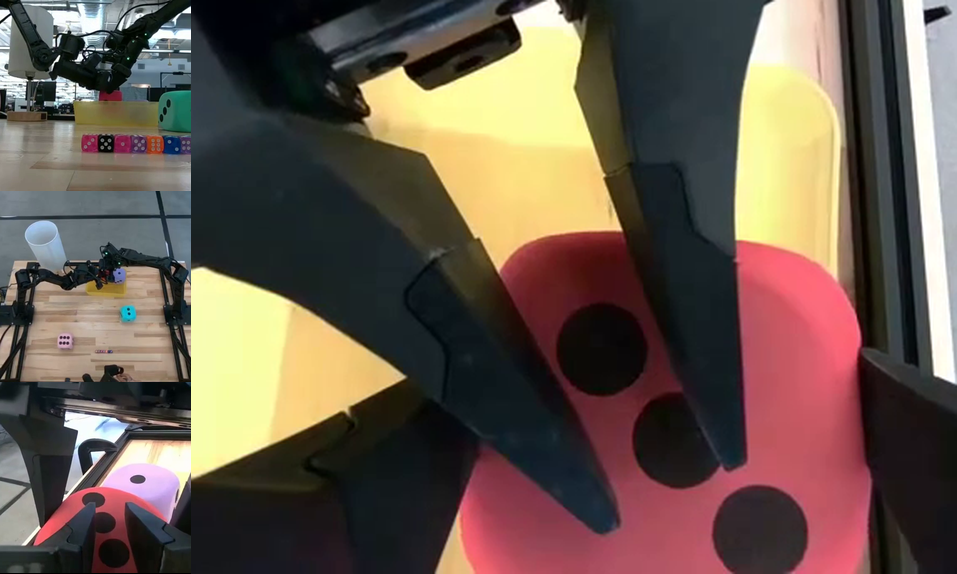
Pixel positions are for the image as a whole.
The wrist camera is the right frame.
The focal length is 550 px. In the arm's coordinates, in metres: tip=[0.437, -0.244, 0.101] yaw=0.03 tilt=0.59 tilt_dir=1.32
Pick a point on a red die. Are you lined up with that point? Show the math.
Red die: at (784, 357)
Where the gripper would land: (671, 367)
Error right in the picture ≈ 0.017 m
Error up in the picture ≈ 0.000 m
Picture right, in the arm's axes = (cos(yaw), sin(yaw)) = (cos(0.03), sin(0.03)) = (1.000, 0.030)
Picture up, in the arm's axes = (-sin(yaw), cos(yaw)) = (-0.030, 1.000)
Move = error right * picture right + error up * picture up = 0.017 * (1.000, 0.030) + 0.000 * (-0.030, 1.000) = (0.017, 0.001) m
Goal = tip + move = (0.437, -0.244) + (0.017, 0.001) = (0.454, -0.243) m
Length of the move = sqrt(0.017^2 + 0.001^2) = 0.017 m
Lined up (within 0.02 m)? 0.017 < 0.02, so yes
